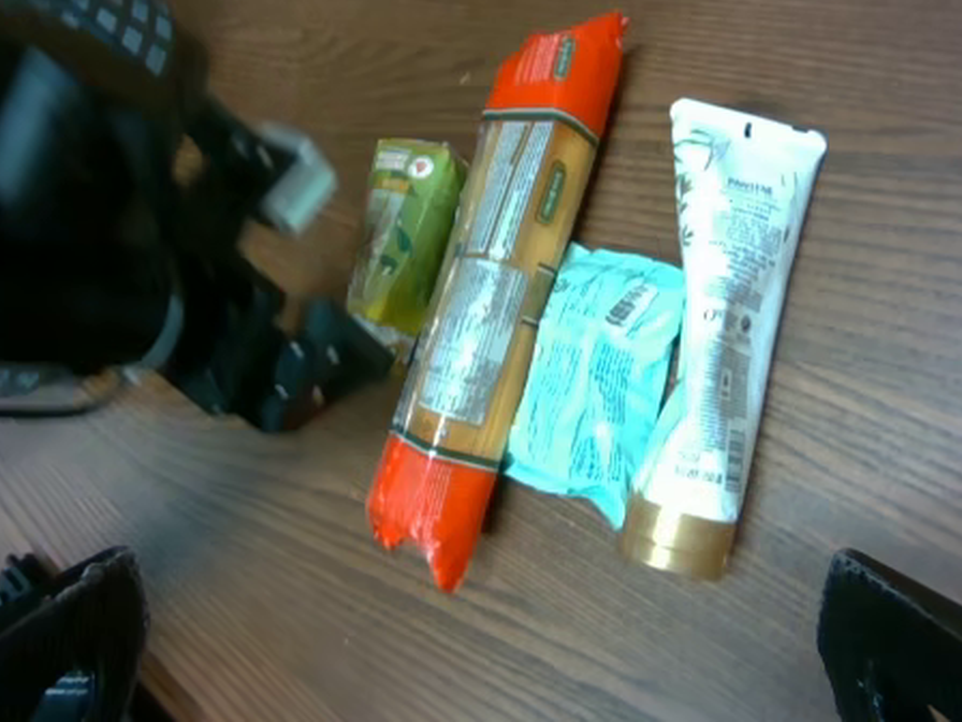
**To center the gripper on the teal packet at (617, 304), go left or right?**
Right!

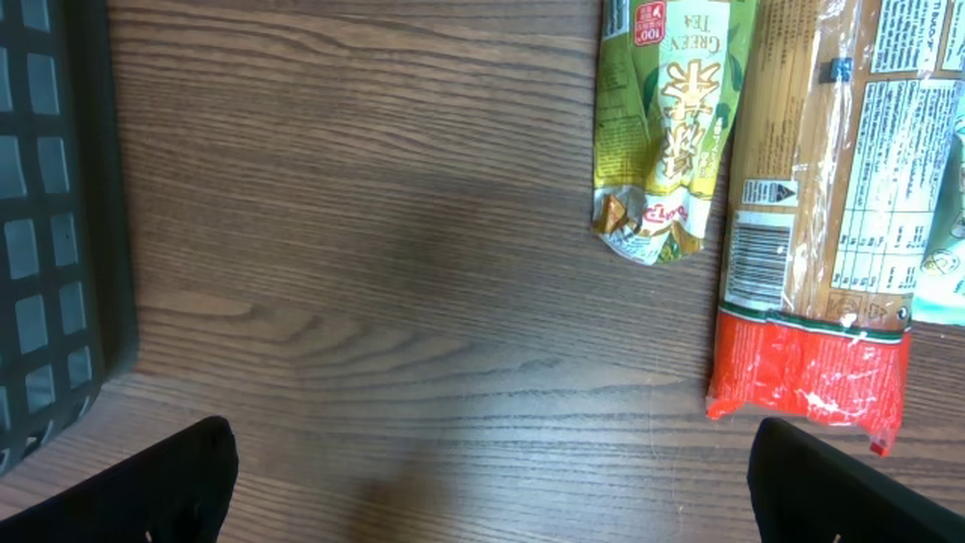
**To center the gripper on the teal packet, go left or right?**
Right!

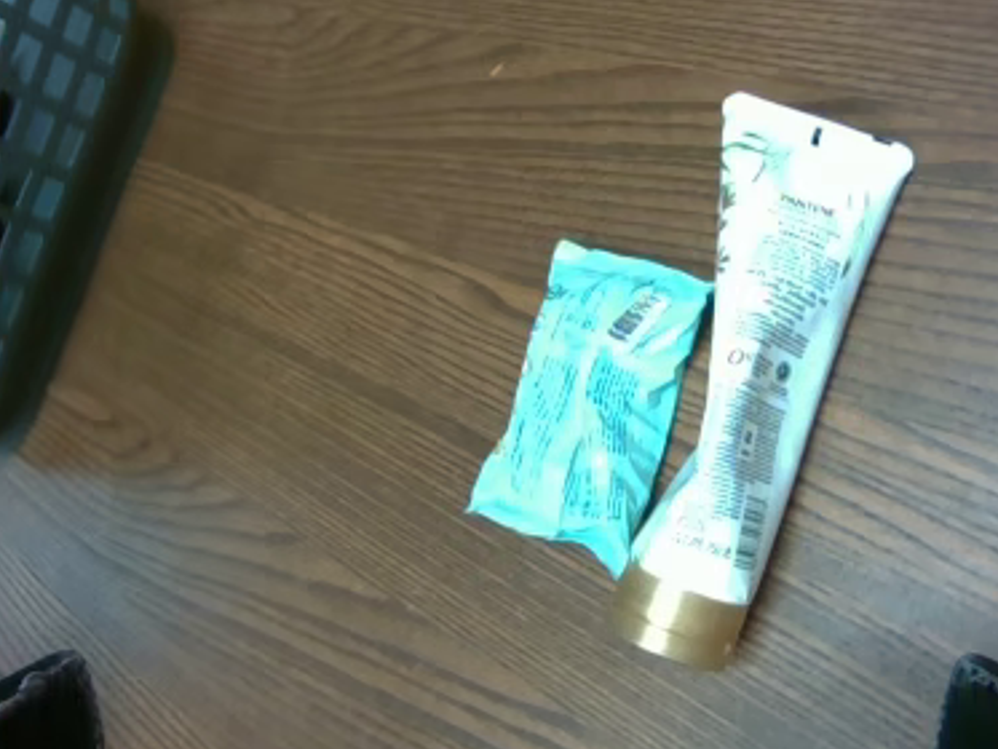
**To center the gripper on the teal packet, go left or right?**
Right!

